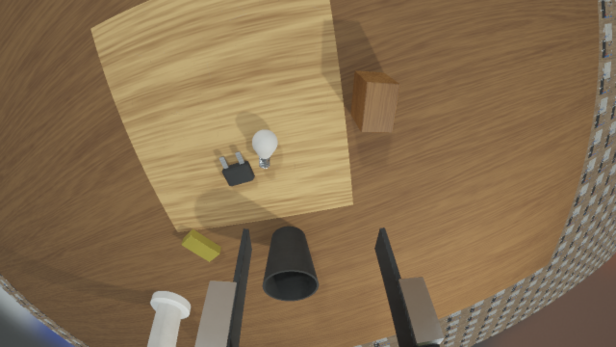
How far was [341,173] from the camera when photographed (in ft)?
1.224

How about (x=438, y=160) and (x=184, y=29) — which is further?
(x=438, y=160)

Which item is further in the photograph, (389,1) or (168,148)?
(168,148)

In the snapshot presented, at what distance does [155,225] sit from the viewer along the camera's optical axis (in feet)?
1.314

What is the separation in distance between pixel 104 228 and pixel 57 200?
0.357ft

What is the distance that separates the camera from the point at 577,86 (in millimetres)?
315

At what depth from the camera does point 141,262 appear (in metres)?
0.450

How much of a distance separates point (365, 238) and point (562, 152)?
0.435 meters

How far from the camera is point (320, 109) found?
32.2 cm

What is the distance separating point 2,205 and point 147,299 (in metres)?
0.415

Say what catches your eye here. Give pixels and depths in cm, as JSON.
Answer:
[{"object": "cup", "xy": [290, 258], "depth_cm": 35.4}, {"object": "block", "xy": [374, 101], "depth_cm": 26.8}, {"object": "charger", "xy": [237, 171], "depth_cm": 34.2}, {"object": "bulb", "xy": [265, 146], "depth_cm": 31.0}]

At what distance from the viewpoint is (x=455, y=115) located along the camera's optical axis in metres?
0.338

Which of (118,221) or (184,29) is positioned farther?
(118,221)

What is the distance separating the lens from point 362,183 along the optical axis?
0.386m

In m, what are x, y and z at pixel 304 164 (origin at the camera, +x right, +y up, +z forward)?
(-0.004, 0.012, 0.361)

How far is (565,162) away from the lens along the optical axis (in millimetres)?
405

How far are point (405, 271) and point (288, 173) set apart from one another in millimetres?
328

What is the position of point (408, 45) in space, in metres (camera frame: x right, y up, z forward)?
(0.115, 0.146, 0.286)
